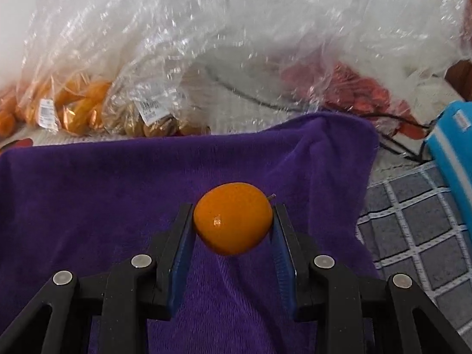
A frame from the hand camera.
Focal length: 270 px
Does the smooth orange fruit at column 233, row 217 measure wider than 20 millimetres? yep
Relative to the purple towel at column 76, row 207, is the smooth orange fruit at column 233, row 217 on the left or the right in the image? right
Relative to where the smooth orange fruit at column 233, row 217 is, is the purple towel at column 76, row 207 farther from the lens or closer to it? farther
